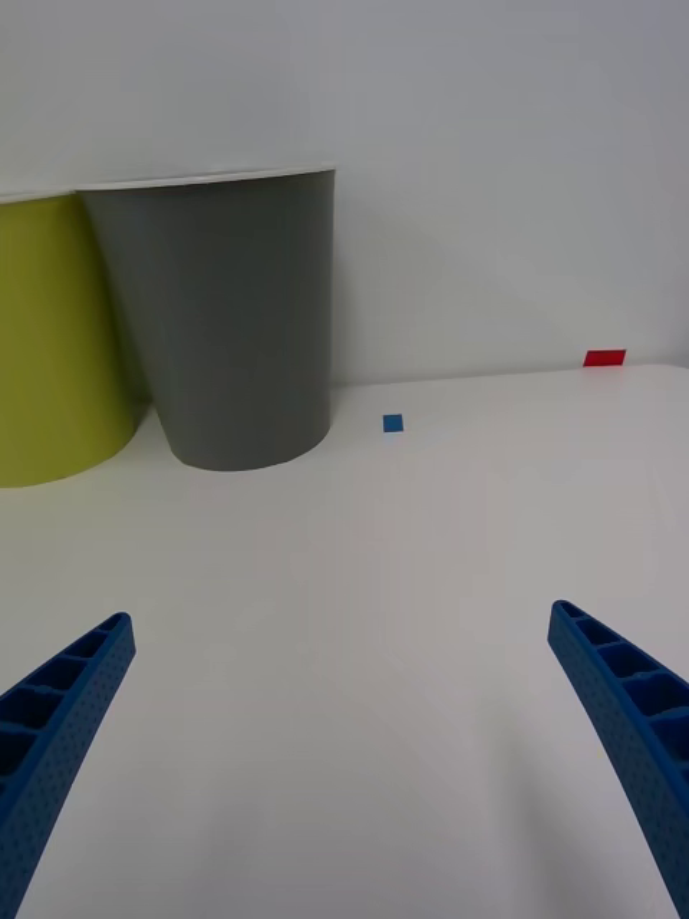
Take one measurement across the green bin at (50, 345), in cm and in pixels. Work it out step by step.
Actual span ≈ 23.0 cm
Opposite edges: (71, 197), (71, 474)
Span in the image = 474 − 197 = 277 px
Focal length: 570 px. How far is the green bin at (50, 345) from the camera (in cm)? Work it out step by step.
Depth = focal length × actual span ÷ span in the image = 570 × 23.0 ÷ 277 = 47.3 cm
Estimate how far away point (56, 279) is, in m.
0.436
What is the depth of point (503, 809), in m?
0.228
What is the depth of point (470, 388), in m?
0.609
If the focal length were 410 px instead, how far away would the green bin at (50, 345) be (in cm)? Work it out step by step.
Depth = focal length × actual span ÷ span in the image = 410 × 23.0 ÷ 277 = 34.0 cm
